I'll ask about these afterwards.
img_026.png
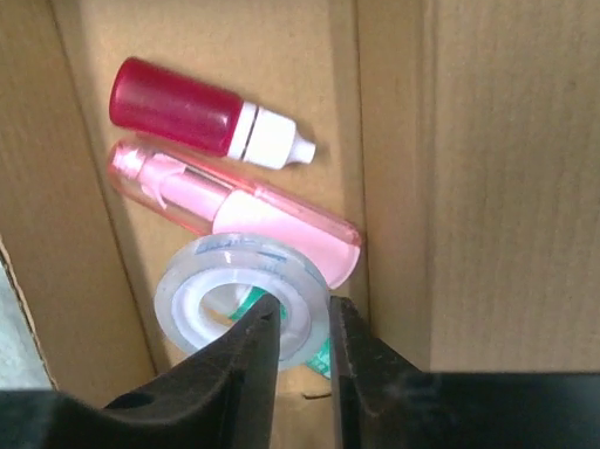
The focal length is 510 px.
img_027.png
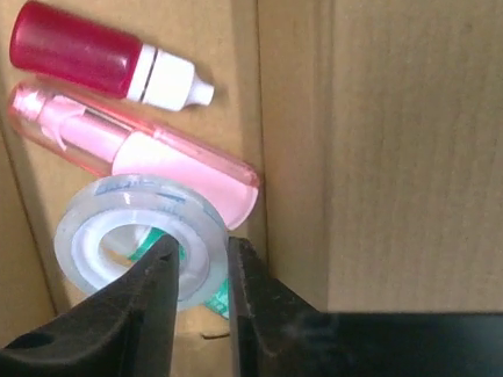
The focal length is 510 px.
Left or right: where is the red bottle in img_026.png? left
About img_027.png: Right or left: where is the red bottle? left
